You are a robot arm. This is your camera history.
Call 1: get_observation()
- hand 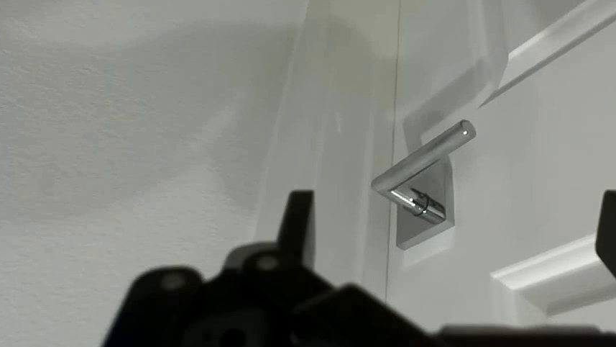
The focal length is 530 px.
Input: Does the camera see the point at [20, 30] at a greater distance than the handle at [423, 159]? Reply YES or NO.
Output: YES
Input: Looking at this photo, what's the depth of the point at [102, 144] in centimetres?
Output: 56.8
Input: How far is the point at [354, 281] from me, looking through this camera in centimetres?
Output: 49.0
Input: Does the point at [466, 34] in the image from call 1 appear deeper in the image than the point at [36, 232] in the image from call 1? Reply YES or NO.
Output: YES
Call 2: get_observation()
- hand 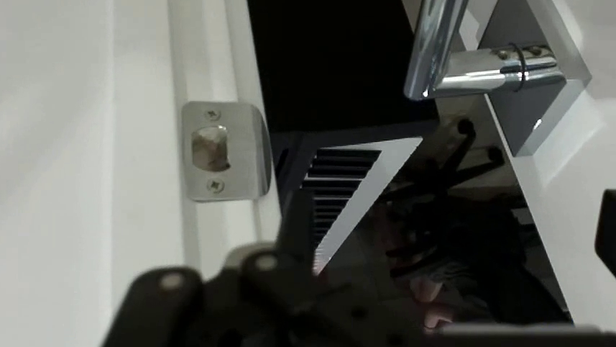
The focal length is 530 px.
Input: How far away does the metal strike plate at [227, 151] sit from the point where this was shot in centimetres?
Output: 24.7
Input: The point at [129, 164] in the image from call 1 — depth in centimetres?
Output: 57.5
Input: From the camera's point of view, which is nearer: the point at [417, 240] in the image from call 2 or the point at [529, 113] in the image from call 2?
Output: point at [529, 113] in the image from call 2
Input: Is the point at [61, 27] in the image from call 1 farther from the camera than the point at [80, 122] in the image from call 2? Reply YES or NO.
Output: YES
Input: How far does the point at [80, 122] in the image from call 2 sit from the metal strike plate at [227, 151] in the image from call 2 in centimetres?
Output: 6.4
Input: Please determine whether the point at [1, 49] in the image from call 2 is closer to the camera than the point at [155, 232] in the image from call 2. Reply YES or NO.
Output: NO
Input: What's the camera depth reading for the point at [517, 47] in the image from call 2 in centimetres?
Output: 23.6
